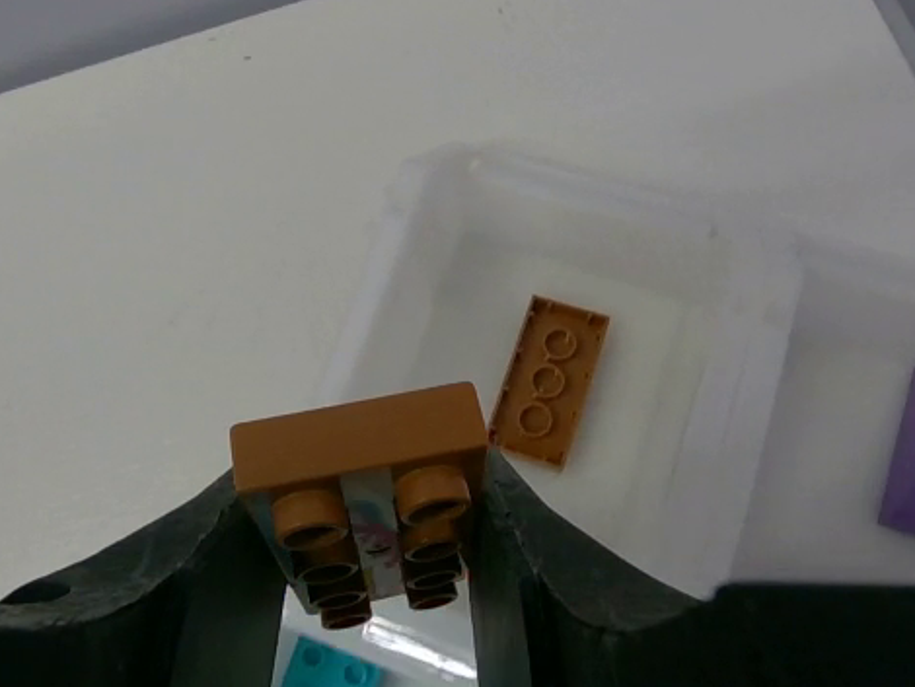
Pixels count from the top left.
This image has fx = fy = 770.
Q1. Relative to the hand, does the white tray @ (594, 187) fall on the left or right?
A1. right

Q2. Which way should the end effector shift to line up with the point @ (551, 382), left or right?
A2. right

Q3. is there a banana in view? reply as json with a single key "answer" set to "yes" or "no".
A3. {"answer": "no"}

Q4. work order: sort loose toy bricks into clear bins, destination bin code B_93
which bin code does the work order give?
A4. B_93

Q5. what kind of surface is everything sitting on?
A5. a plain white tabletop

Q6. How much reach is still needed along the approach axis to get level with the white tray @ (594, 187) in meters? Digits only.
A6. 0.157

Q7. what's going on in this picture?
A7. a dark two-fingered gripper is holding an orange-brown toy brick near a clear bin with a similar-coloured brick in it, with bits of purple and teal pieces showing at the edges.

